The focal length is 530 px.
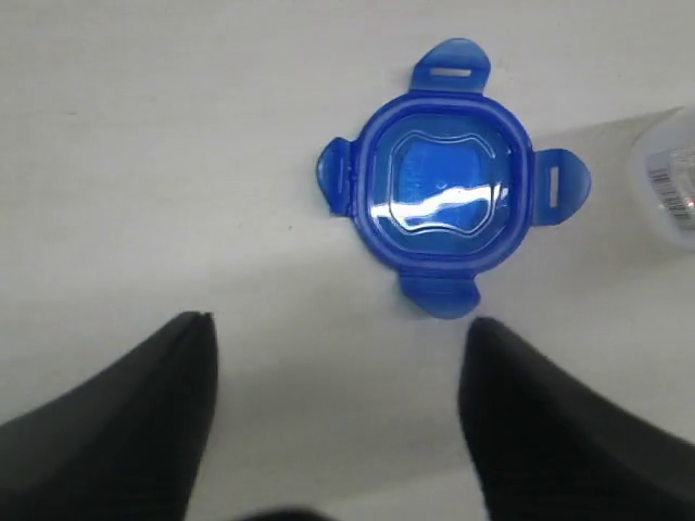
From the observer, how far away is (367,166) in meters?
0.237

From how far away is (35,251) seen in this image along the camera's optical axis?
231mm

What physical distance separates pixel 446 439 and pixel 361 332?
59 mm

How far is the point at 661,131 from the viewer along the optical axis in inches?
9.27

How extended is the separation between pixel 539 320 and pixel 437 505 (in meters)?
0.091

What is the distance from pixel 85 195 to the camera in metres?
0.233

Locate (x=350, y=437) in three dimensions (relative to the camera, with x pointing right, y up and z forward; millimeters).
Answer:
(2, -87, 232)

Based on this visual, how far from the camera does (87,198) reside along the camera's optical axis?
0.233 meters

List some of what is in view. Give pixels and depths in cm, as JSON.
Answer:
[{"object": "lid", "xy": [445, 197], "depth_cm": 23.9}]

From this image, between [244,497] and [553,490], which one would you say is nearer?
[553,490]

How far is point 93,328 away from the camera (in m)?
0.230

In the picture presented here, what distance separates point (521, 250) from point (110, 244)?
18.1 cm

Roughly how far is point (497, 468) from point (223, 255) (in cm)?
16.2

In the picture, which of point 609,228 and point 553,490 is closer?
point 553,490

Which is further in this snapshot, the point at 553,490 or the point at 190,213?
the point at 190,213

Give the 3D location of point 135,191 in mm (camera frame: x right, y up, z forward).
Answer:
(-92, 20, 234)

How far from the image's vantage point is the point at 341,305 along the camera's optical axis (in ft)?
0.774

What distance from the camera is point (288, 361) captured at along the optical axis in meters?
0.233
